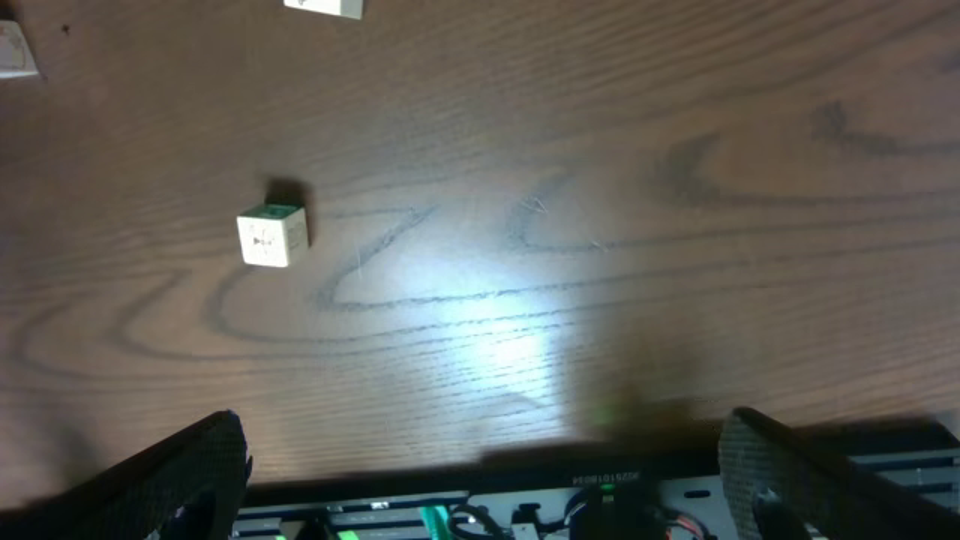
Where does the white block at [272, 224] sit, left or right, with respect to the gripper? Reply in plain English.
For the white block at [272, 224], it's left.
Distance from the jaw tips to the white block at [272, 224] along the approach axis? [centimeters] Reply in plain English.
Still 19.8 cm.
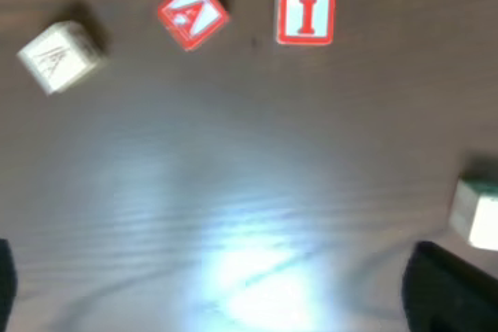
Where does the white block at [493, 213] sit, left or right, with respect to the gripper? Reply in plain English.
For the white block at [493, 213], it's right.
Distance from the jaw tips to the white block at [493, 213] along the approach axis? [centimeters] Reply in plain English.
Still 13.4 cm.
